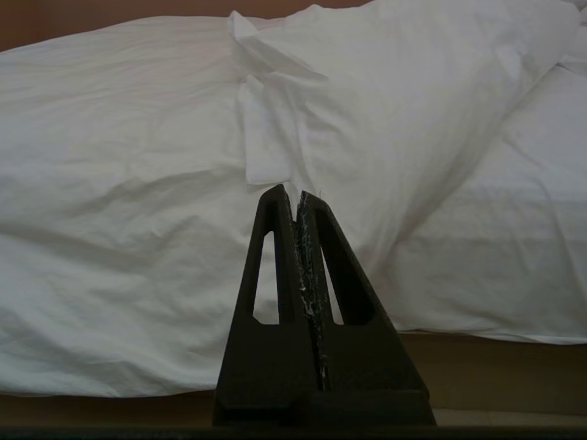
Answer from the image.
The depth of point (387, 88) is 47 cm.
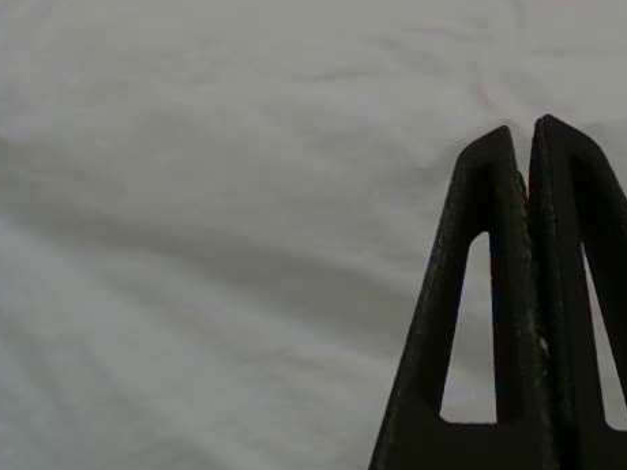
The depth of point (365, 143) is 45 cm.
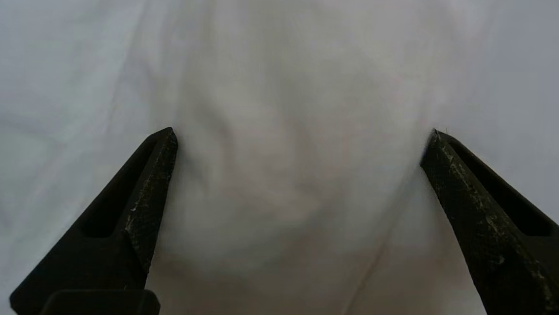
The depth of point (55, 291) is 6 cm.
